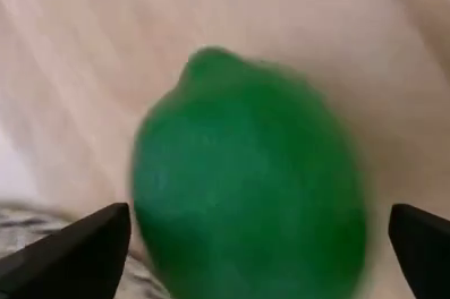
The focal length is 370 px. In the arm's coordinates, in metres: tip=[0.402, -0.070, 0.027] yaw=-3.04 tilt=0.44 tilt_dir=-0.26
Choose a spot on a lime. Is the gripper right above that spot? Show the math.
Lime: pixel (247, 196)
Going straight down, the gripper lands at: (261, 224)
Error right in the image ~ 0.004 m
Error up in the image ~ 0.015 m
Image right, in the arm's axes = (cos(yaw), sin(yaw)) = (cos(-3.04), sin(-3.04)) = (-0.995, -0.101)
Image up, in the arm's axes = (-sin(yaw), cos(yaw)) = (0.101, -0.995)
Move = error right * image right + error up * image up = 0.004 * (-0.995, -0.101) + 0.015 * (0.101, -0.995) = (-0.002, -0.015) m
Goal = tip + move = (0.402, -0.070) + (-0.002, -0.015) = (0.400, -0.085) m
Distance to move = sqrt((-0.002)**2 + (-0.015)**2) = 0.015 m
Lined up (within 0.02 m)? 0.015 < 0.02, so yes
